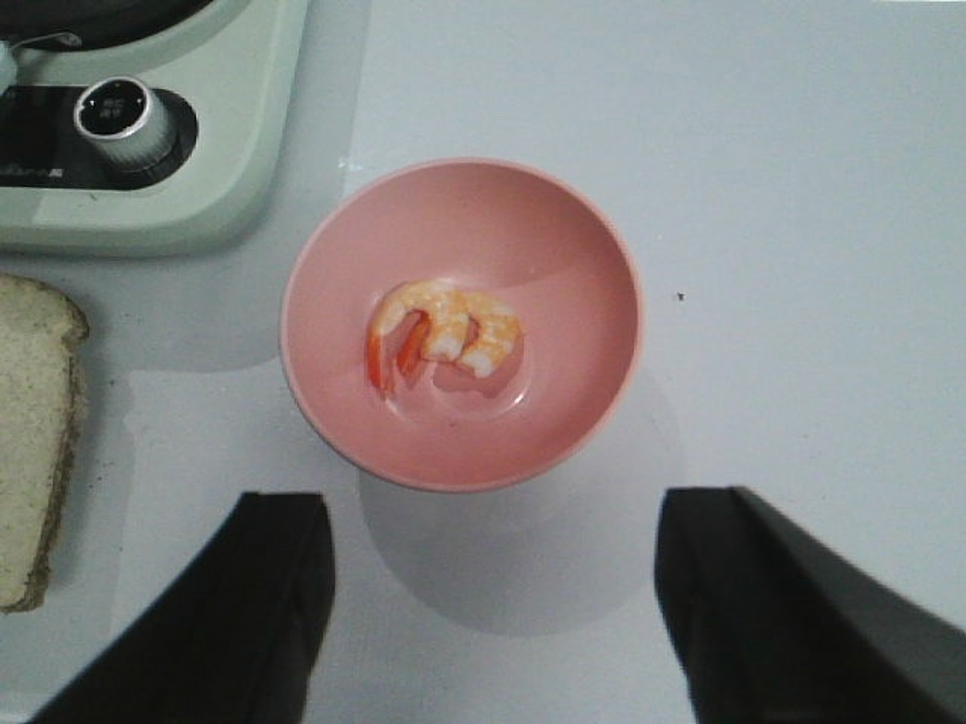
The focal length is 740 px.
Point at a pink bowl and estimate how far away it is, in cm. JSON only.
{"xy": [498, 227], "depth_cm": 31.7}
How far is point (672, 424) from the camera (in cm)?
31.4
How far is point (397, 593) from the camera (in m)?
0.29
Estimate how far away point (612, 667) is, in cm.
28.0
